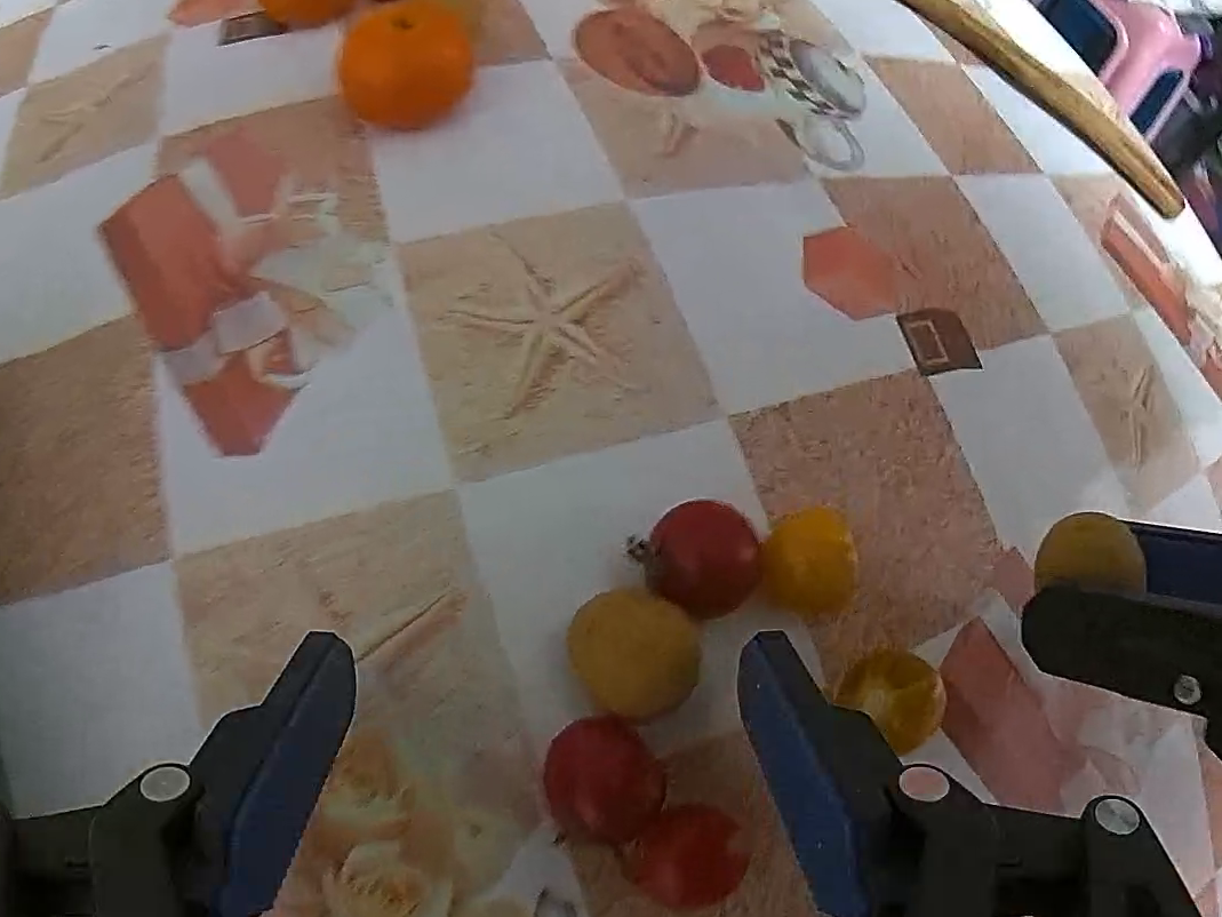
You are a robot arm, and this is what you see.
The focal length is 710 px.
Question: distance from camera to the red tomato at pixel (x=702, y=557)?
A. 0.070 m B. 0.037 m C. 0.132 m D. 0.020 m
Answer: C

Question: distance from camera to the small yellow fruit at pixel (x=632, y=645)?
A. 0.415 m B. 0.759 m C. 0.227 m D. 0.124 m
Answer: D

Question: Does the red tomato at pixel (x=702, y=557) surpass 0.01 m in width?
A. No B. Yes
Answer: B

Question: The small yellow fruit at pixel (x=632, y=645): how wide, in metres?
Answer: 0.024 m

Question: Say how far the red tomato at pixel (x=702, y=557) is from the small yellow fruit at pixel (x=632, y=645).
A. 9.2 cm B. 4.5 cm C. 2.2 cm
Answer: C

